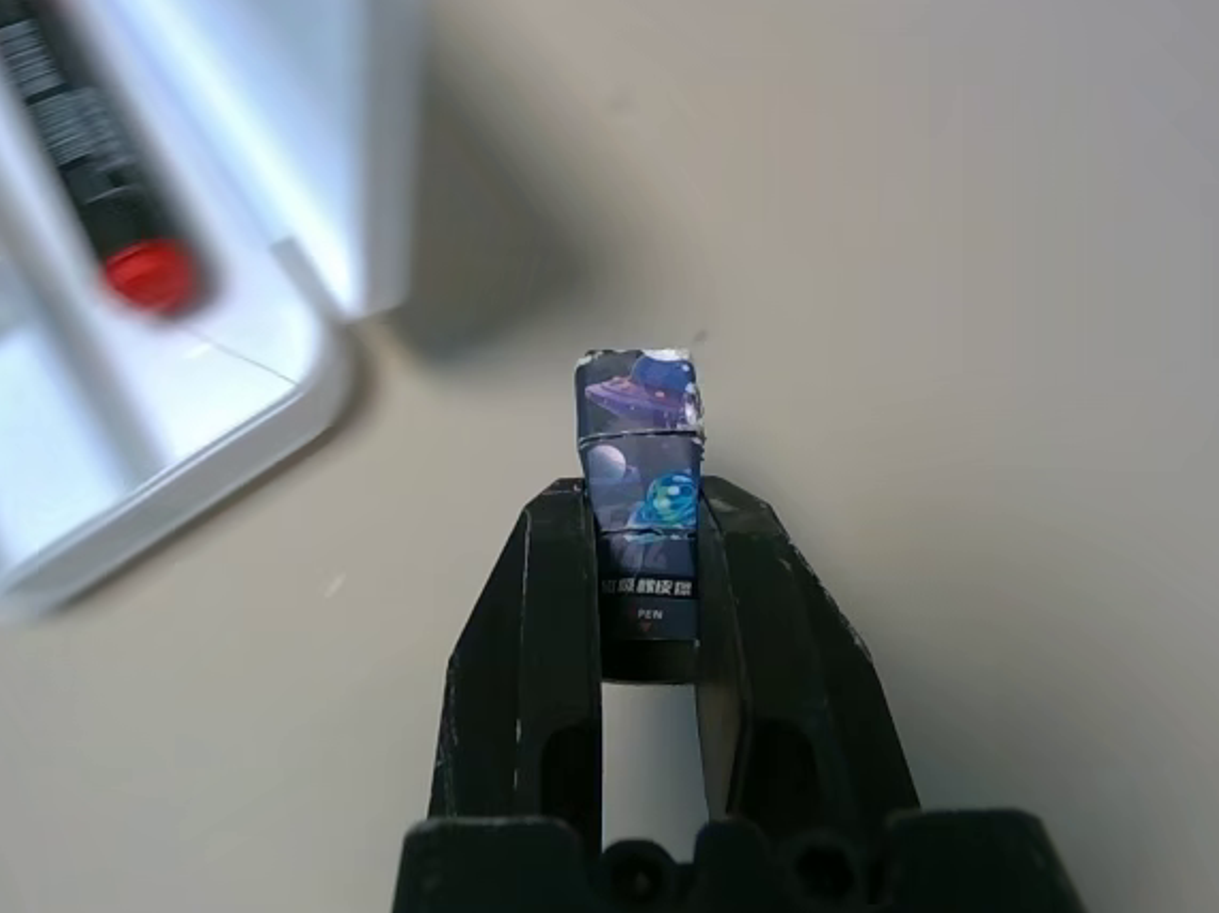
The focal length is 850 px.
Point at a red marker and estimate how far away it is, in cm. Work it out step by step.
Pixel: (150, 269)
Opposite edges: (41, 141), (112, 105)
Span in the image = sqrt((112 - 41)**2 + (141 - 105)**2) = 80 px
Physical span ~ 1.6 cm
Depth = focal length * physical span / span in the image = 850 * 1.6 / 80 = 17.0 cm
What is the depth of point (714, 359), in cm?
18.1
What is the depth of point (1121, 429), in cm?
17.4
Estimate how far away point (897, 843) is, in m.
0.063
